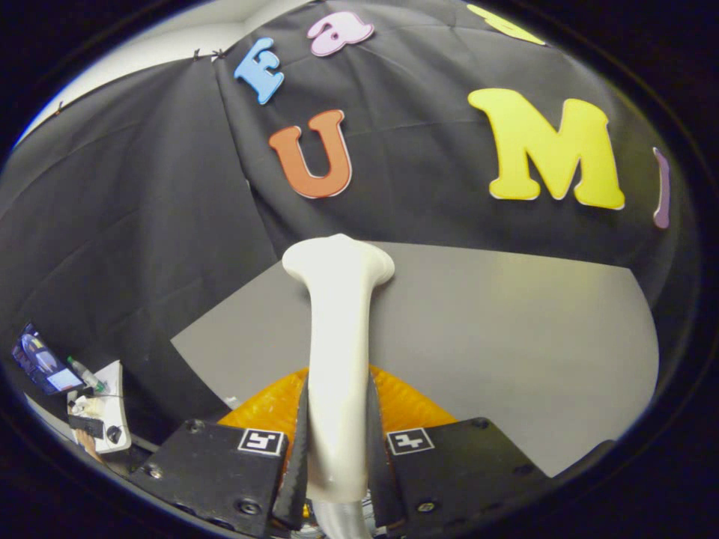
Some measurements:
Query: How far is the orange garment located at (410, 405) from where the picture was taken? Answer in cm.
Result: 9.3 cm
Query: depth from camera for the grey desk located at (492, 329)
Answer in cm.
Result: 18.0 cm
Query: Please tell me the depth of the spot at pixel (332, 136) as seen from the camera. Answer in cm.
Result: 54.2 cm
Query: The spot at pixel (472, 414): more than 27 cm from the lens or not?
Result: No
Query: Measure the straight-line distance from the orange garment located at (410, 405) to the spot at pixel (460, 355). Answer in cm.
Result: 9.1 cm
